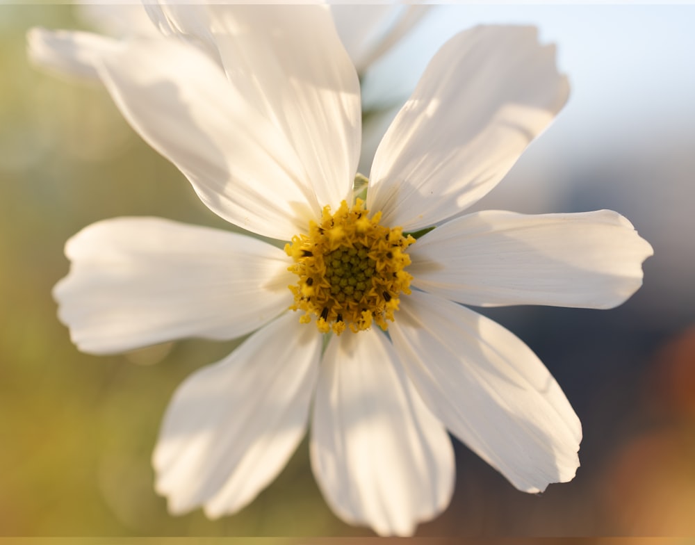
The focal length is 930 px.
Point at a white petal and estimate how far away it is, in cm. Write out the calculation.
Position in the image: (166, 284)
Opposite edges: (53, 290), (291, 278)
Apparent span = √((291 − 53)² + (290 − 278)²) = 238 px
Actual span ≈ 2.6 cm
Depth = focal length × actual span / apparent span = 930 × 2.6 / 238 = 10.2 cm
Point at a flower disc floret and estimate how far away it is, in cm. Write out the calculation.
Position in the image: (349, 270)
Opposite edges: (326, 332), (368, 211)
Apparent span = √((368 − 326)² + (332 − 211)²) = 128 px
Actual span ≈ 1.5 cm
Depth = focal length × actual span / apparent span = 930 × 1.5 / 128 = 10.9 cm
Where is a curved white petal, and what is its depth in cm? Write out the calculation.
Position in the image: (531, 260)
Opposite edges: (412, 260), (652, 251)
Apparent span = √((652 − 412)² + (260 − 251)²) = 240 px
Actual span ≈ 2.8 cm
Depth = focal length × actual span / apparent span = 930 × 2.8 / 240 = 10.8 cm
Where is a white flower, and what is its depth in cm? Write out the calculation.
Position in the image: (283, 193)
Opposite edges: (100, 68), (575, 460)
Apparent span = √((575 − 100)² + (460 − 68)²) = 616 px
Actual span ≈ 7.0 cm
Depth = focal length × actual span / apparent span = 930 × 7.0 / 616 = 10.6 cm
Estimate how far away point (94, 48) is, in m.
0.09
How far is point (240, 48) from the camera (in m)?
0.10
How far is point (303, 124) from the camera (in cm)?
10.7
